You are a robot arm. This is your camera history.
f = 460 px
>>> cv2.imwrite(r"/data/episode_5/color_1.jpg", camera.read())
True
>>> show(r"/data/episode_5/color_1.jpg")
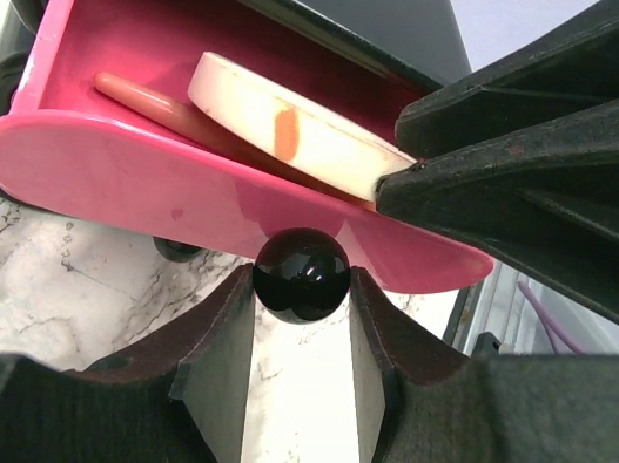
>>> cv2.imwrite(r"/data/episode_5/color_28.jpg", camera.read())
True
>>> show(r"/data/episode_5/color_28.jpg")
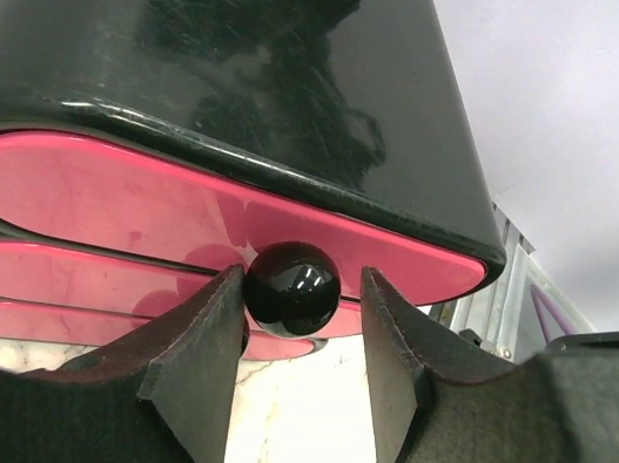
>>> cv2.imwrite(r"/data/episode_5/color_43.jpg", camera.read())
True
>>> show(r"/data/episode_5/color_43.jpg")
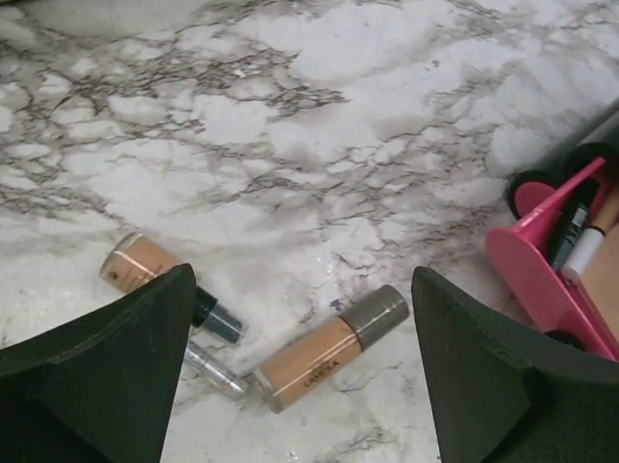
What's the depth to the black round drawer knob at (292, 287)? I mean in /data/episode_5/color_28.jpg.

Around 0.132 meters.

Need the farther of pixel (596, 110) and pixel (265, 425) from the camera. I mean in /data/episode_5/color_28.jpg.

It's pixel (596, 110).

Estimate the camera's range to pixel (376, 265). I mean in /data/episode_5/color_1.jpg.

0.173 meters.

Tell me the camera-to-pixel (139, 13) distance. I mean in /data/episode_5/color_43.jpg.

Estimated at 0.352 meters.

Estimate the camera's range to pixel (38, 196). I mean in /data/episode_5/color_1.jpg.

Depth: 0.124 meters.

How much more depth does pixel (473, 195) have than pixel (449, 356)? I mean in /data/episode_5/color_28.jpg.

Looks like 0.098 meters.

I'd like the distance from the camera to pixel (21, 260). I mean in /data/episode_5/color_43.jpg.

0.296 meters from the camera.

